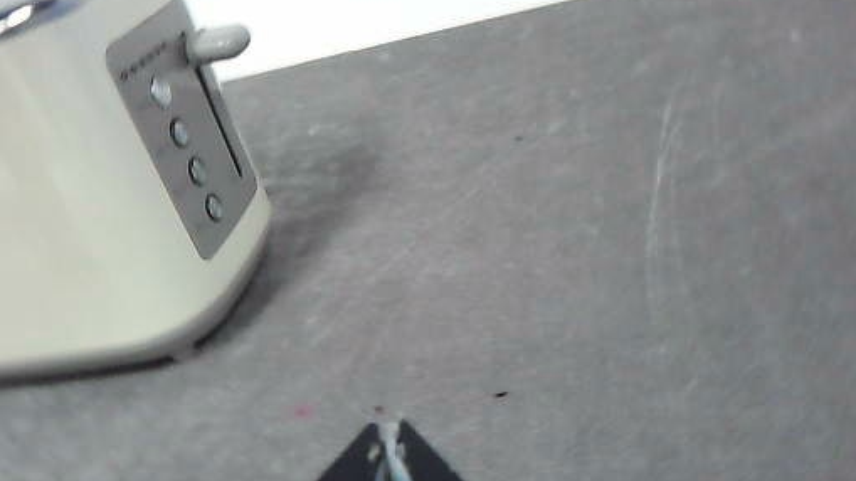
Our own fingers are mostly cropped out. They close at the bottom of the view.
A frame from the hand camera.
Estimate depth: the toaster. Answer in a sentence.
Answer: The camera is 333 mm from the toaster.
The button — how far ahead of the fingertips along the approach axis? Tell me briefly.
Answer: 264 mm along the approach axis.
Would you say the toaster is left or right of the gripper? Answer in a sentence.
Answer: I'm going with left.
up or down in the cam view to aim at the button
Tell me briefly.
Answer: In the picture, up.
